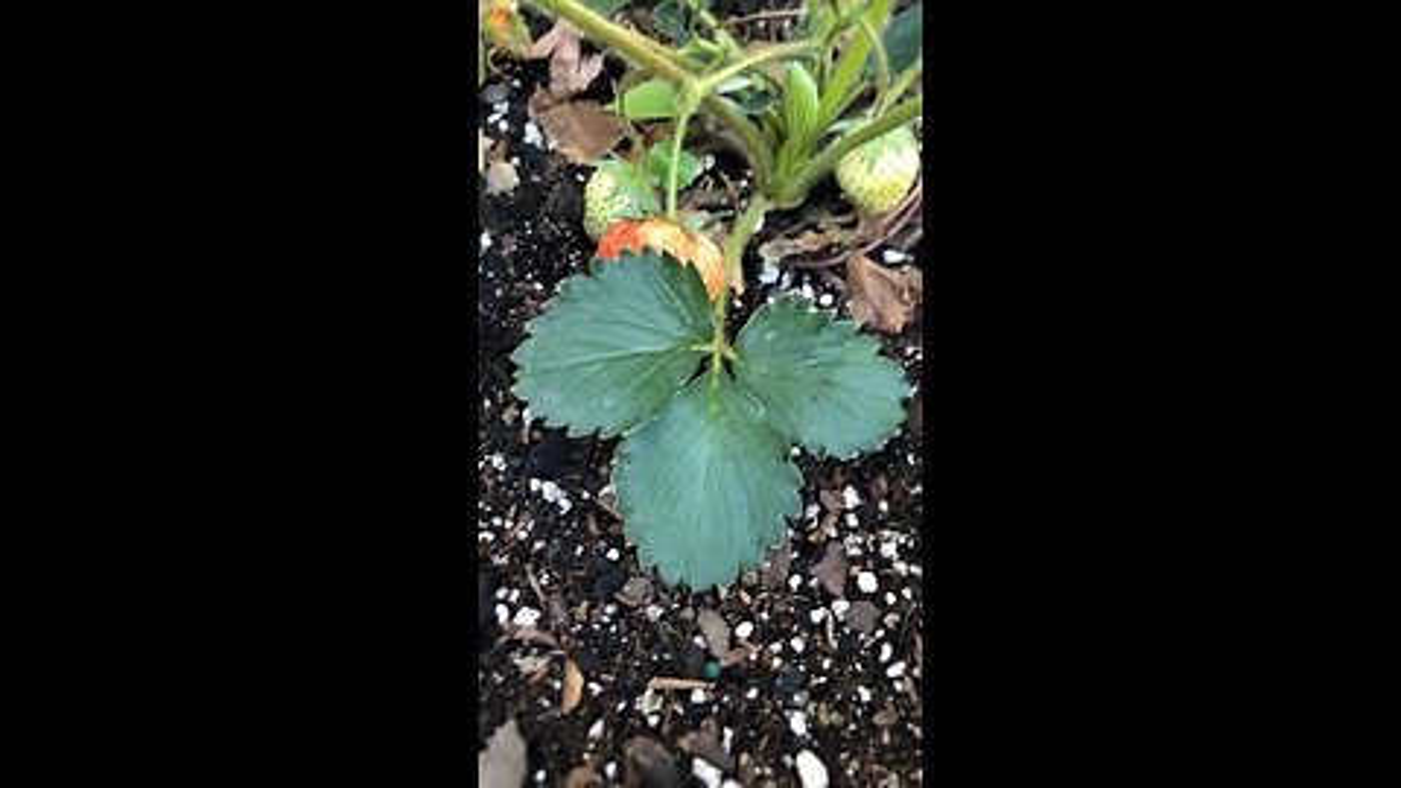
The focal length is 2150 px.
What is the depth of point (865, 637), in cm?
47.9
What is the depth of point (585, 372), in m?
0.433
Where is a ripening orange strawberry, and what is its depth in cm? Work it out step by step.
Pixel: (666, 243)
Edges: (608, 229), (736, 284)
Span in the image = sqrt((736 - 608)^2 + (284 - 229)^2) = 139 px
Real span ≈ 3.0 cm
Distance from the camera = focal length * real span / span in the image = 2150 * 3.0 / 139 = 46.4 cm
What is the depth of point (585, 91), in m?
0.531
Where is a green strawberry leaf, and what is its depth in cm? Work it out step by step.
Pixel: (704, 485)
Edges: (687, 585), (728, 375)
Span in the image = sqrt((728 - 687)^2 + (585 - 375)^2) = 214 px
Real span ≈ 4.3 cm
Distance from the camera = focal length * real span / span in the image = 2150 * 4.3 / 214 = 43.2 cm
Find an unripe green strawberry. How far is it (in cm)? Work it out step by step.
Pixel: (880, 173)
Edges: (853, 202), (912, 132)
Span in the image = sqrt((912 - 853)^2 + (202 - 132)^2) = 92 px
Real span ≈ 2.2 cm
Distance from the camera = focal length * real span / span in the image = 2150 * 2.2 / 92 = 51.4 cm
